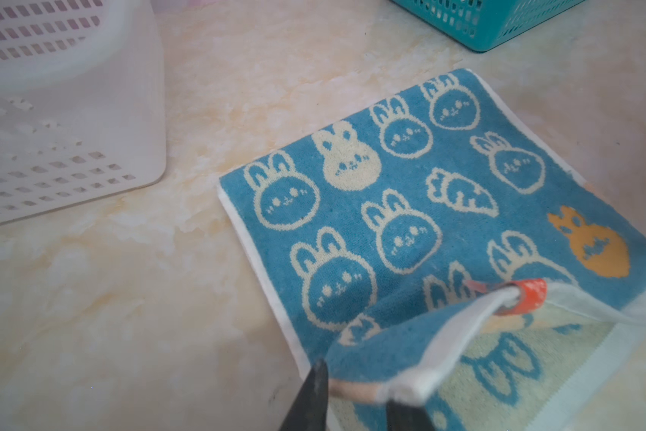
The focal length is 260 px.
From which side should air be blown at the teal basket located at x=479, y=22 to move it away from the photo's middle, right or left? left
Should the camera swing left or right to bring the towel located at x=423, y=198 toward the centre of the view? right
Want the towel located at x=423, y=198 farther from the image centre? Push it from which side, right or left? left
